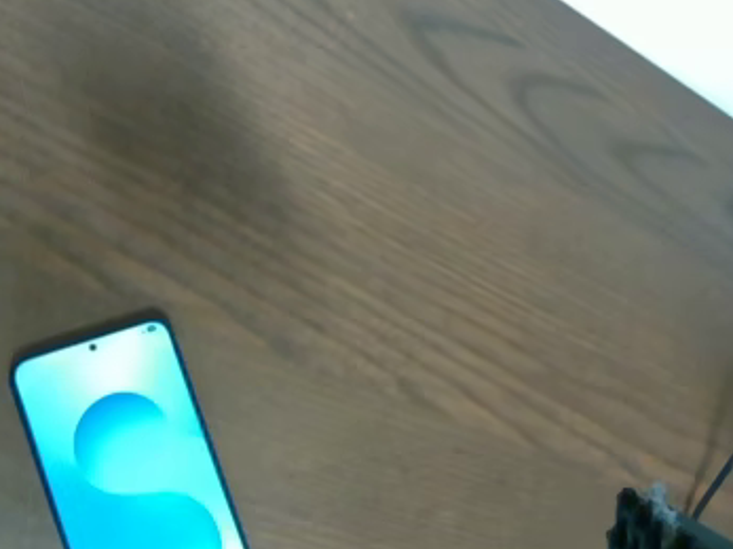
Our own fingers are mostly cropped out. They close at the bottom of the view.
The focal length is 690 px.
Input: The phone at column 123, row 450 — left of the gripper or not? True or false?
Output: True.
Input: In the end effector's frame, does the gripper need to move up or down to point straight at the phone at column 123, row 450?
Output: Down.
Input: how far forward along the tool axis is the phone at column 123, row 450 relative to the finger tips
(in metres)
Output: Around 0.171 m.
